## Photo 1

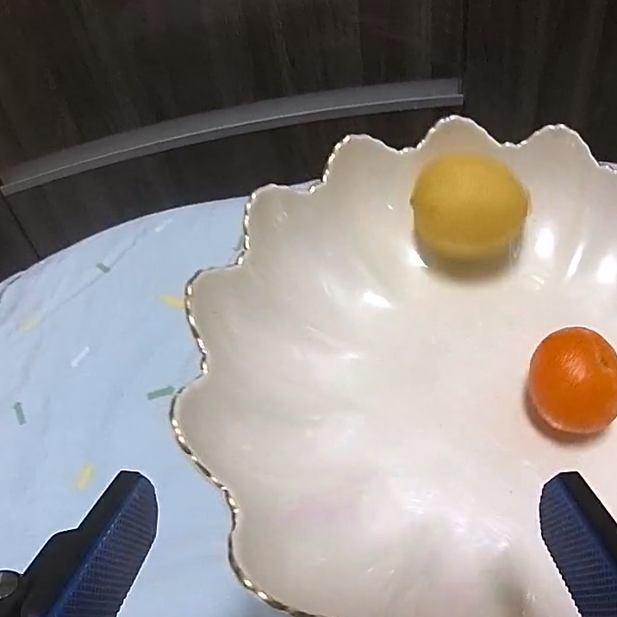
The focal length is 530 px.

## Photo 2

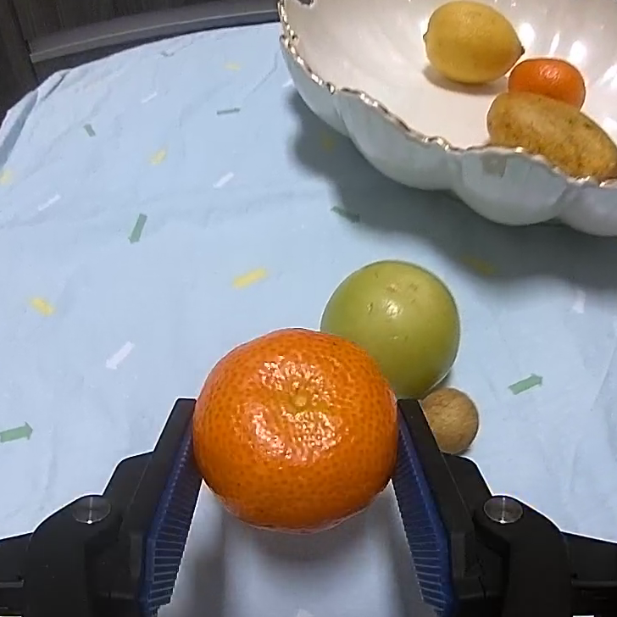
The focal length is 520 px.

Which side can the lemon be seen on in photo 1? Right
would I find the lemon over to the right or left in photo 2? Right
